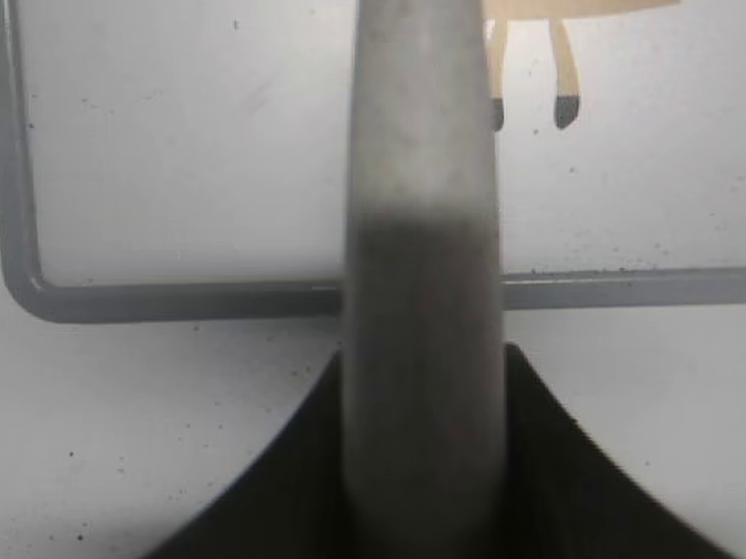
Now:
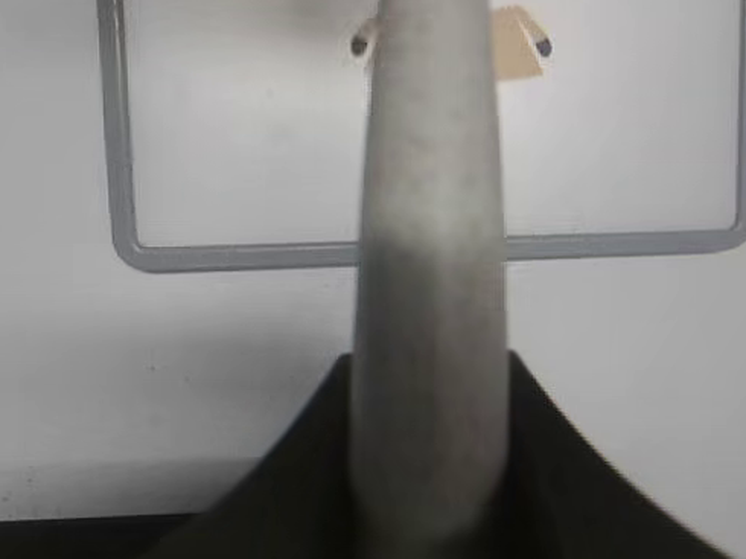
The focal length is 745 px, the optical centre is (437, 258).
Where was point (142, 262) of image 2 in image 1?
[45, 308]
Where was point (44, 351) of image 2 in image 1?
out of view
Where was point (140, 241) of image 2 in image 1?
[44, 275]
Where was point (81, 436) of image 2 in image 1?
out of view
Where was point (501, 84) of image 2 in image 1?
[608, 20]
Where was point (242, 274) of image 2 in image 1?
[199, 325]
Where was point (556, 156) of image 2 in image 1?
[699, 139]
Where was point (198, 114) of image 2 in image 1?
[122, 79]
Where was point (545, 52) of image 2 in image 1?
out of view
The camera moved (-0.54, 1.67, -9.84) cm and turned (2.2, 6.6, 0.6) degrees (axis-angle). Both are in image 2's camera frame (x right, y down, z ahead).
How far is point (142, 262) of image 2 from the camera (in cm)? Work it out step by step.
Match in image 1: (45, 308)
Lens distortion: small
With the camera's turn undone = (45, 308) rotated by (-2.2, -6.6, -0.6) degrees = (-73, 346)
Disparity in x = -73 − 142 = -215 px
Pixels from centre = -73 − 437 = -510 px
Depth = (focal length × move right − pixels from centre × move ahead) ÷ disparity = (745 × (-0.54) − (-510) × (-9.84)) ÷ (-215) = (-402.3 − 5018.4) ÷ (-215) = -5420.7 ÷ (-215) = 25.2 cm
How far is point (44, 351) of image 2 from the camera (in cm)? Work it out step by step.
Match in image 1: out of view, so can't triangulate
Estimated depth ≈ 25.7 cm
